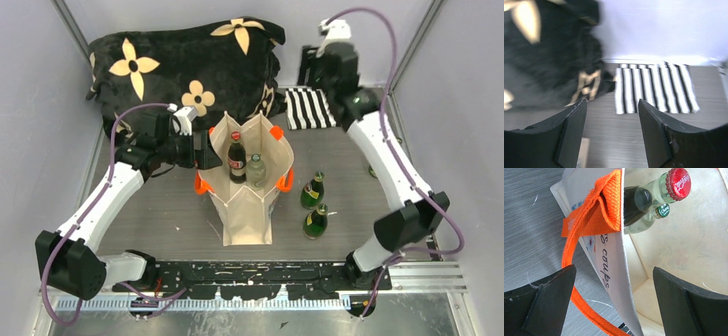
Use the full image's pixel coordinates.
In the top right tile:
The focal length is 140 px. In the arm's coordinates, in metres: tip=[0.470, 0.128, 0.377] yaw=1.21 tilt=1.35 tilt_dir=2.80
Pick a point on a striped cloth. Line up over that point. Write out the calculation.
Striped cloth: at (654, 88)
Going straight down, the gripper lands at: (621, 138)
Gap right in the image ≈ 0.130 m
Gap up in the image ≈ 0.176 m
Image right, in the arm's axes = (cos(yaw), sin(yaw)) = (cos(1.21), sin(1.21)) = (0.353, 0.936)
Image up, in the arm's axes = (-sin(yaw), cos(yaw)) = (-0.936, 0.353)
Move = gap right × image right + gap up × image up = 0.130 × (0.353, 0.936) + 0.176 × (-0.936, 0.353) = (-0.119, 0.184) m
New position = tip + move = (0.470, 0.128) + (-0.119, 0.184) = (0.351, 0.312) m
Length of the move = √((-0.119)² + 0.184²) = 0.219 m
Already lined up (within 0.02 m)? 0.219 ≥ 0.02, so no
